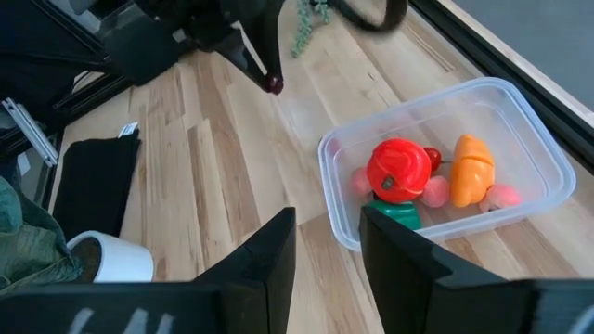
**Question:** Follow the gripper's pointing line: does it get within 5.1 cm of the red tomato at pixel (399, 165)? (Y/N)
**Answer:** N.

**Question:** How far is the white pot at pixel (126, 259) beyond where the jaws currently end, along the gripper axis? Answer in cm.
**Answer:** Approx. 21.2 cm.

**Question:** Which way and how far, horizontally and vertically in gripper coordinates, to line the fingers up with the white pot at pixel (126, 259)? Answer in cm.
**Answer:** Left 23.1 cm / down 18.2 cm.

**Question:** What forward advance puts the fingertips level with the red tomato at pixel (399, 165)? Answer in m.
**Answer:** Approx. 0.155 m.

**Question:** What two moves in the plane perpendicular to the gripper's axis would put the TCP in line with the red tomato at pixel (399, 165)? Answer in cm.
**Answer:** Right 7.5 cm / down 3.7 cm.

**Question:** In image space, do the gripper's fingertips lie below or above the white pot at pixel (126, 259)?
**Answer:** Above.

